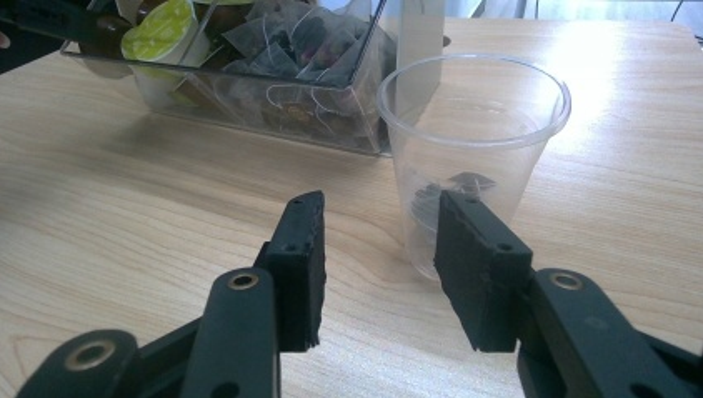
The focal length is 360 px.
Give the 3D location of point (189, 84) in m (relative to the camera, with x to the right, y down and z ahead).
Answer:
(-0.119, -0.084, 0.263)

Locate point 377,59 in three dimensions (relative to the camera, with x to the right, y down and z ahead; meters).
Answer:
(0.015, -0.084, 0.216)

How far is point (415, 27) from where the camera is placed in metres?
0.241

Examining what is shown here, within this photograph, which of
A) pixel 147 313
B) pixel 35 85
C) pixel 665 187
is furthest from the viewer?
pixel 35 85

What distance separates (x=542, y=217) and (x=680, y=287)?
67 millimetres

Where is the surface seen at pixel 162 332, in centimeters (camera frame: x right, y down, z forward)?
(-9.7, 6.8, 18.4)

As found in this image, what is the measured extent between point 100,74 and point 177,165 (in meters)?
0.109

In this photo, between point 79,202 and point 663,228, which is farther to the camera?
point 79,202

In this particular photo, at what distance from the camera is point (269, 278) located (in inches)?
2.81

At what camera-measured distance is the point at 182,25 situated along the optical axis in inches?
9.72

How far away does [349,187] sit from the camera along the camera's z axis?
247mm

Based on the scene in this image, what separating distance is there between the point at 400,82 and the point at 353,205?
3.81 inches

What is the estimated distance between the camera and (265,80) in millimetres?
210

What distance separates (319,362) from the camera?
6.47 inches

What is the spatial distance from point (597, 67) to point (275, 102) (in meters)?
0.294

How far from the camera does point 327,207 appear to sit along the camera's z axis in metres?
0.235

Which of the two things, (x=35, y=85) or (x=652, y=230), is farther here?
(x=35, y=85)

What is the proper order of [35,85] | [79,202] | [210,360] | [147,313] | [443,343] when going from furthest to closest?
[35,85], [79,202], [147,313], [443,343], [210,360]

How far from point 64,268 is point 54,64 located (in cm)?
43.8

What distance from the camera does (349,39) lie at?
24.0 centimetres

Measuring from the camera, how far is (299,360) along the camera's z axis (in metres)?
0.166

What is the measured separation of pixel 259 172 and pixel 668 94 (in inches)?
12.88
